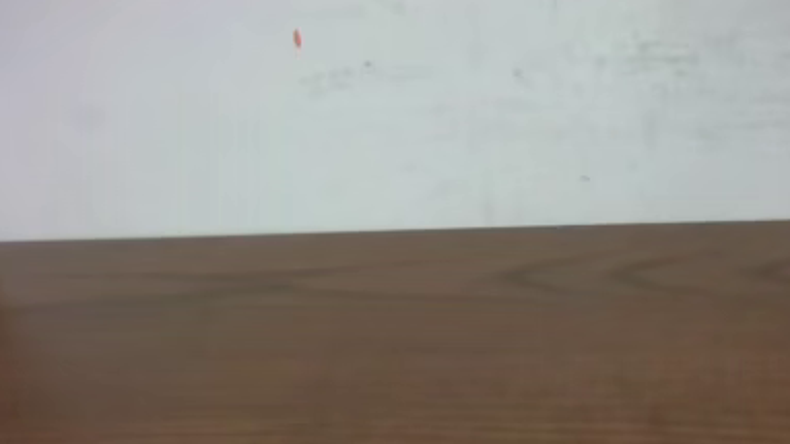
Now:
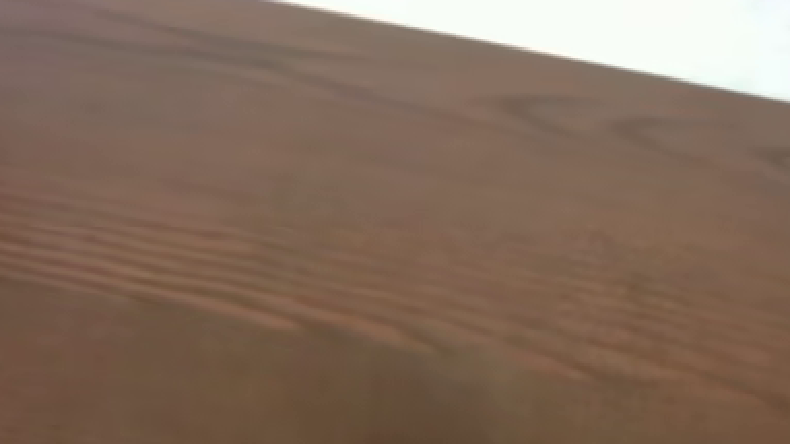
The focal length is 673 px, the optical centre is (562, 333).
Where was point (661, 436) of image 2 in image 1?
out of view
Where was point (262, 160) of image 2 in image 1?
[295, 370]
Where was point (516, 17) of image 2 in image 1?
[505, 201]
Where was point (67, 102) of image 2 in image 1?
[122, 354]
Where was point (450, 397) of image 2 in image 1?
out of view
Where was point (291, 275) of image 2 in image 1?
out of view
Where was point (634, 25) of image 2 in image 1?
[611, 185]
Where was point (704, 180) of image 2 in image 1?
[703, 306]
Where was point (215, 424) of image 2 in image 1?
out of view
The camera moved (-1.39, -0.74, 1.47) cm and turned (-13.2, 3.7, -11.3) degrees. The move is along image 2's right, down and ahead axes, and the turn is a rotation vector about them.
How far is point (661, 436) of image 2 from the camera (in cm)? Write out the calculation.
Same point in image 1: out of view, so can't triangulate
Depth by eye ≈ 30.0 cm
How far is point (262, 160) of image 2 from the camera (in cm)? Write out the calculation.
Same point in image 1: (295, 370)
Lens distortion: small
With the camera's turn undone = (295, 370) rotated by (13.2, -3.7, 11.3) degrees = (250, 153)
Shift in x = 250 - 262 = -12 px
Pixels from centre = 250 - 562 = -312 px
Depth = (focal length · move right - pixels from centre · move ahead) / shift = (673 · (-1.39) - (-312) · 1.47) / (-12) = (-935.47 - (-458.64)) / (-12) = -476.83 / (-12) = 39.7 cm
